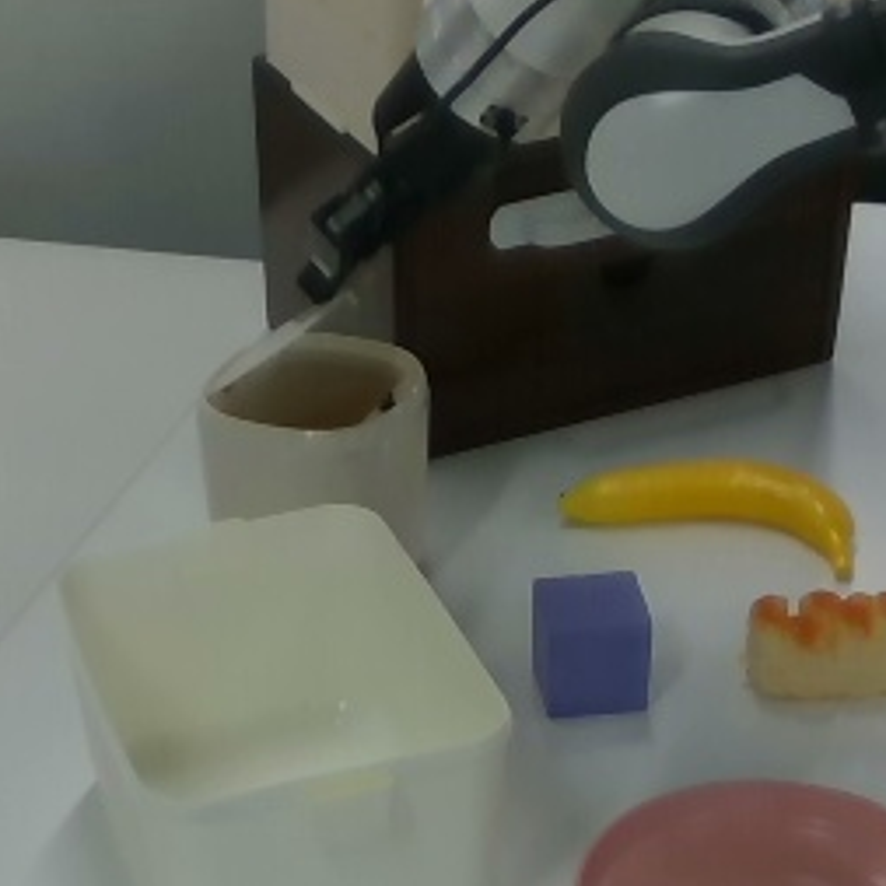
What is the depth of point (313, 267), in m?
1.260
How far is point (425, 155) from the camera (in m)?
1.147
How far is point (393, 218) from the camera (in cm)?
120.2
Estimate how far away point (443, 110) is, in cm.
114.9
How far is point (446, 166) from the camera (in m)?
1.148
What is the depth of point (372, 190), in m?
1.176
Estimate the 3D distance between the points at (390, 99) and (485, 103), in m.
0.071
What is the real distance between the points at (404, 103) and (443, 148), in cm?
3.2
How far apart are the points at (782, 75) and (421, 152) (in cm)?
24.4
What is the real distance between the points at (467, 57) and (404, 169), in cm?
8.2
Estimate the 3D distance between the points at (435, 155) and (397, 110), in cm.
3.3
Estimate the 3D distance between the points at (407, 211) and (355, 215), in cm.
3.5
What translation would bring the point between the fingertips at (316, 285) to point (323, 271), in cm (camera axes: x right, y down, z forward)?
0.3, -0.3, -2.6
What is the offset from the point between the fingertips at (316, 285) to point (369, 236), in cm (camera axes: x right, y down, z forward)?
2.8, -1.4, -6.2
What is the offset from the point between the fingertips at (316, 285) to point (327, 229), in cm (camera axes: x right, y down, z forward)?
0.3, -0.9, -10.2
